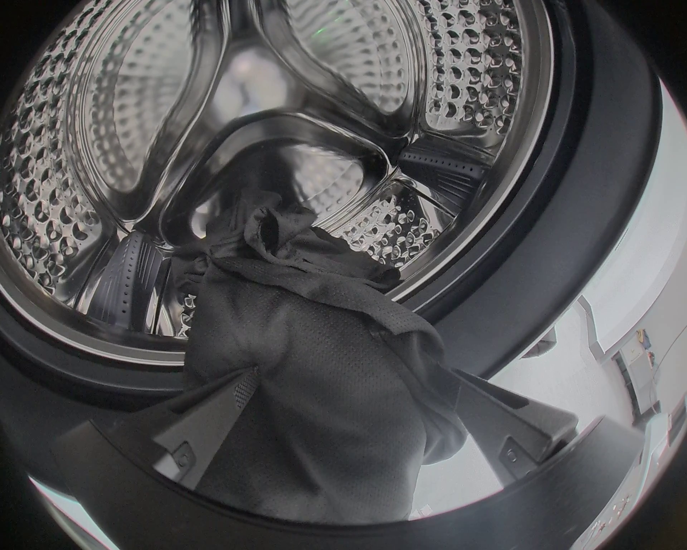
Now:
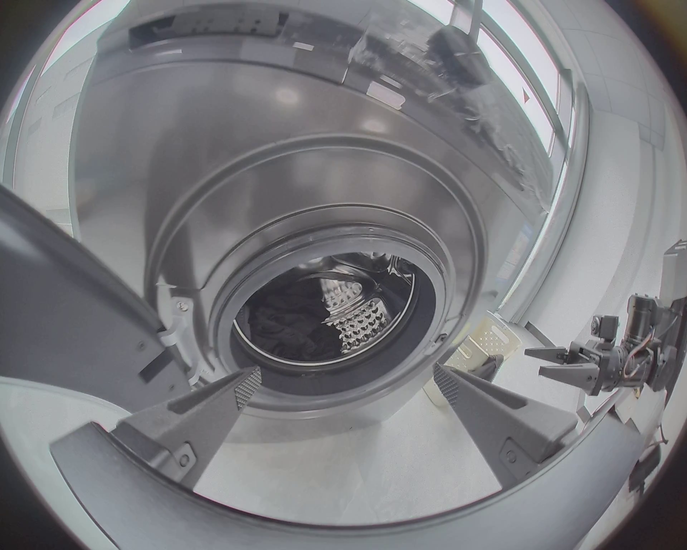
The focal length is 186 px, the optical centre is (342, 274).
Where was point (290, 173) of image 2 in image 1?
out of view
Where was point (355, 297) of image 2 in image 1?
[355, 191]
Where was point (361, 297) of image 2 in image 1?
[365, 190]
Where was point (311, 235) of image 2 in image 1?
out of view
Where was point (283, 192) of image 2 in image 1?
out of view
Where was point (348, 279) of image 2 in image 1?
[339, 150]
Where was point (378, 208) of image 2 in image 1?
out of view
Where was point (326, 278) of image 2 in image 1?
[292, 145]
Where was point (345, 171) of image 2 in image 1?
out of view
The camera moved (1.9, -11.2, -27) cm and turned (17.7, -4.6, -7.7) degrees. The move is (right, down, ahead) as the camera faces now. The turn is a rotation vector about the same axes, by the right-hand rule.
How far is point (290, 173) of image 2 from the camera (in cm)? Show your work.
Match in image 1: out of view, so can't triangulate
Estimated depth: about 11.4 cm
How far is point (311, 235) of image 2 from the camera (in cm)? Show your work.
Match in image 1: out of view, so can't triangulate
Estimated depth: about 14.4 cm
